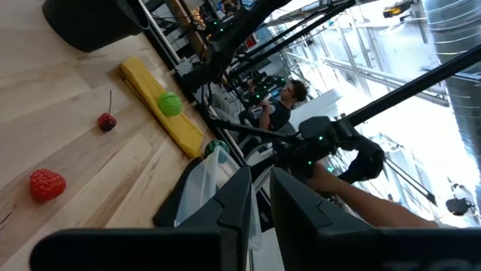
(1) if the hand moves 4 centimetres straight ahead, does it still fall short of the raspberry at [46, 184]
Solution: yes
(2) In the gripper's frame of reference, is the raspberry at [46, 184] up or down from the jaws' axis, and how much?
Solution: You'd move 51 millimetres down.
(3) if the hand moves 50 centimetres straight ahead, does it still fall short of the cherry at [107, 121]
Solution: no
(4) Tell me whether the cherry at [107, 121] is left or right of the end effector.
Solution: Pretty sure it's left.
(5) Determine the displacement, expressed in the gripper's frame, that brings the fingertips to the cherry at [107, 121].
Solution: It's 190 millimetres to the left, 34 millimetres down and 212 millimetres forward.
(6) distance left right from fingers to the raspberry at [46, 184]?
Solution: 176 millimetres to the left, more or less.
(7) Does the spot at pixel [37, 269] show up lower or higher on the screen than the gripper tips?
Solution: The spot at pixel [37, 269] is lower in the 2D image.
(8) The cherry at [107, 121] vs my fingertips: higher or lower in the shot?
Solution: The cherry at [107, 121] is higher in the shot.
